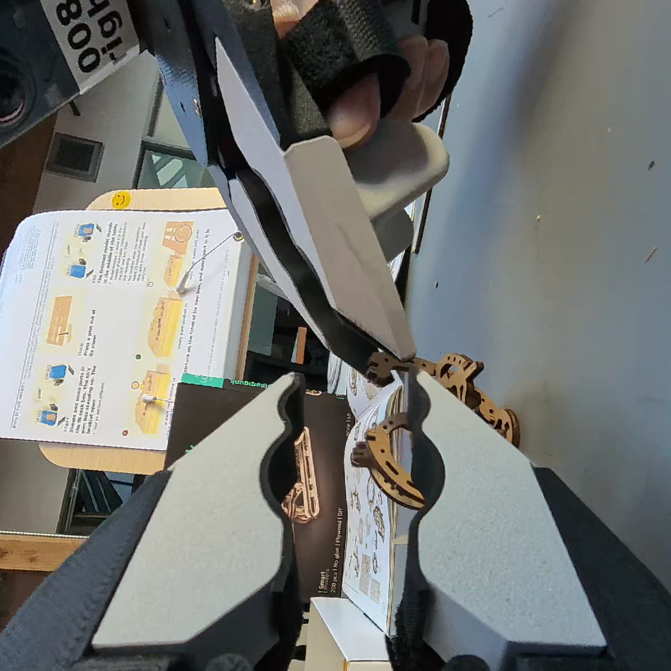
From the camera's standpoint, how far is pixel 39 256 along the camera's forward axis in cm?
60.8

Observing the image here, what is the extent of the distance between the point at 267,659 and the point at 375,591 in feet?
1.119

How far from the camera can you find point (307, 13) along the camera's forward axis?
15.0 centimetres

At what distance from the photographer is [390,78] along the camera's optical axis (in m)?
0.154

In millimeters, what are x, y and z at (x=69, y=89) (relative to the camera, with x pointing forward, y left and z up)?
(194, 96, 85)

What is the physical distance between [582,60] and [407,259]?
190 mm

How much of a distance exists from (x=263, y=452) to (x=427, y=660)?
0.147 m

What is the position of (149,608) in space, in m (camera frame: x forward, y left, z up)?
(0.063, 0.027, -0.041)

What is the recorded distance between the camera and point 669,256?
106 mm

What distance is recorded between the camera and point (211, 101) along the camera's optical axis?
17.6 cm

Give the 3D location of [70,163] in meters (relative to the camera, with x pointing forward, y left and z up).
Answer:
(4.844, 2.456, 1.504)

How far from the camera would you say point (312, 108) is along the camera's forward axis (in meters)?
0.139

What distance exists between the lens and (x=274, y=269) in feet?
0.625

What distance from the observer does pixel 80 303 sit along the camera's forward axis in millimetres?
571

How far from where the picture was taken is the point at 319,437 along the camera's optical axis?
1.438 feet
